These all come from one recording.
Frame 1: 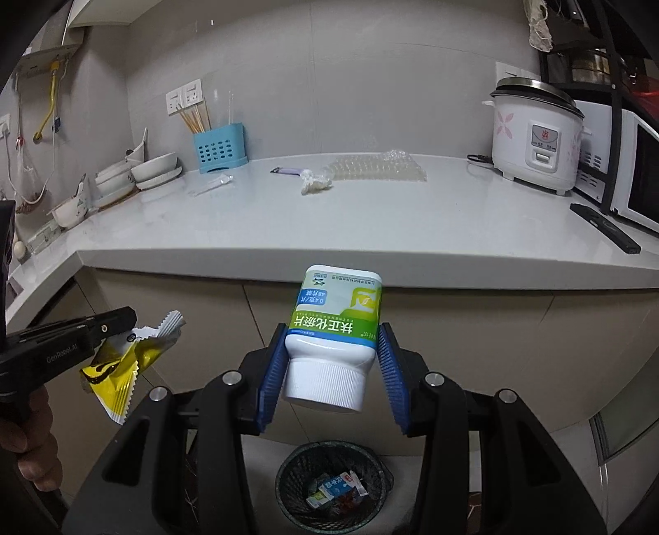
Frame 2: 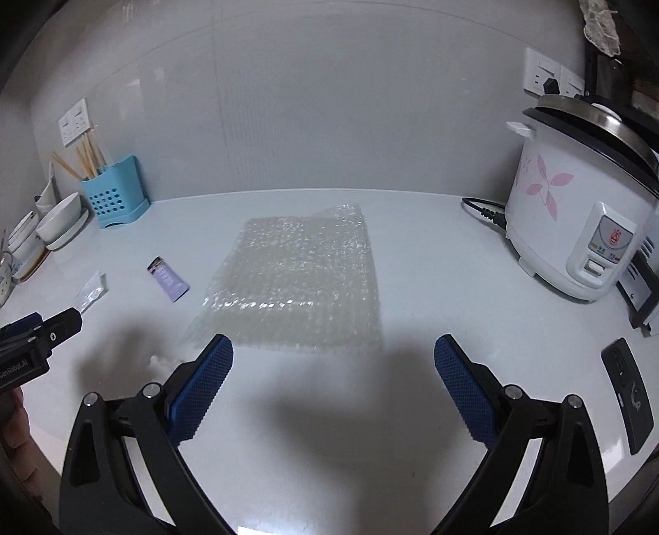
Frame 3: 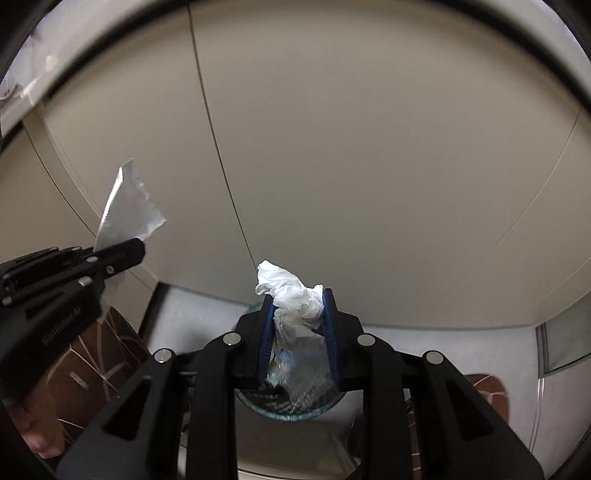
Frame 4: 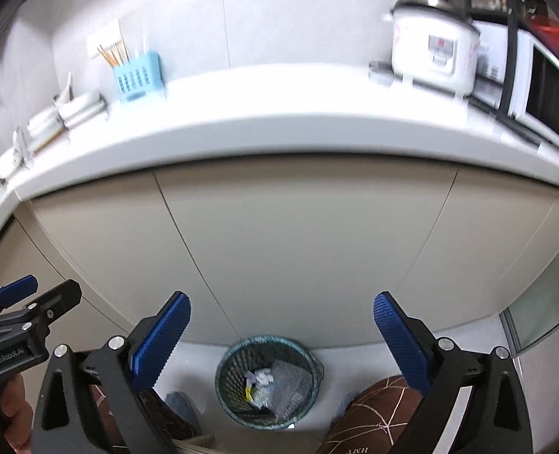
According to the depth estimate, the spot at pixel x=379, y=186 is 252 mm from the camera.
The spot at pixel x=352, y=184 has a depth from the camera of 253 mm.
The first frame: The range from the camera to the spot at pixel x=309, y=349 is 101 mm.
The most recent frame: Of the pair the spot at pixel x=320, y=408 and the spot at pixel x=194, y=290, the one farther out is the spot at pixel x=320, y=408.
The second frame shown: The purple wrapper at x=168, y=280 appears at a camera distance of 276 mm.
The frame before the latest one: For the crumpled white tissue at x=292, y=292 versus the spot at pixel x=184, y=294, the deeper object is the spot at pixel x=184, y=294.
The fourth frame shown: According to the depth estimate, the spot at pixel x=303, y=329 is 574 mm from the camera.
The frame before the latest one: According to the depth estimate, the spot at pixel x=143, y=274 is 606 mm from the camera.
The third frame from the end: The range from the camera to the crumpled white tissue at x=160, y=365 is 193 mm.
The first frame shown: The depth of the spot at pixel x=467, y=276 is 212 mm.
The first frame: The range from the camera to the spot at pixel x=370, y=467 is 521 mm.
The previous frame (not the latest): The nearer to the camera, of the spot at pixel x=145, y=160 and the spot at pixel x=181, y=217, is the spot at pixel x=145, y=160.
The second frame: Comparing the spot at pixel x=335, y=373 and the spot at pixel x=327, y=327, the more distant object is the spot at pixel x=327, y=327.
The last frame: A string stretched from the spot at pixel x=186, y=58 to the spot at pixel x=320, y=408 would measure 1261 mm.
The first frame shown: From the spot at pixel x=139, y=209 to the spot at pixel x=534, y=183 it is 879 mm.
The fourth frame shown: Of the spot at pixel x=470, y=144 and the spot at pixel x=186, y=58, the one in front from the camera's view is the spot at pixel x=470, y=144.
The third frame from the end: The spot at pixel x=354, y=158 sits 397 mm from the camera.
